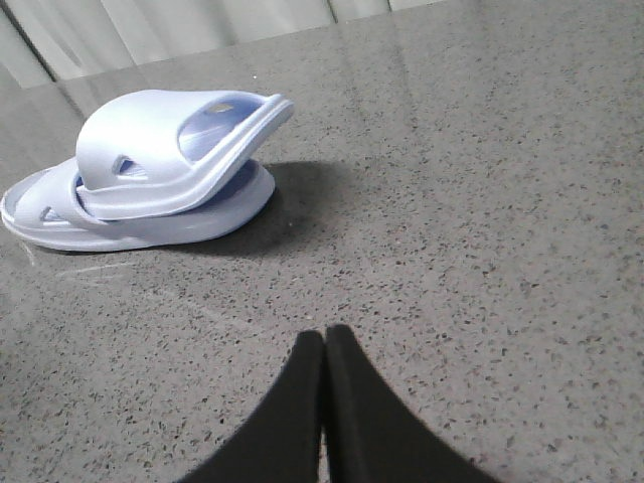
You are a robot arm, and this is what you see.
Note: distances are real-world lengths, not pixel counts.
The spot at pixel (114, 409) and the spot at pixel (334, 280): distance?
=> about 13.0 centimetres
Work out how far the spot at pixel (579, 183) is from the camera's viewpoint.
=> about 26.1 centimetres
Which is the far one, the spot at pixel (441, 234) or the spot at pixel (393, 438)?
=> the spot at pixel (441, 234)
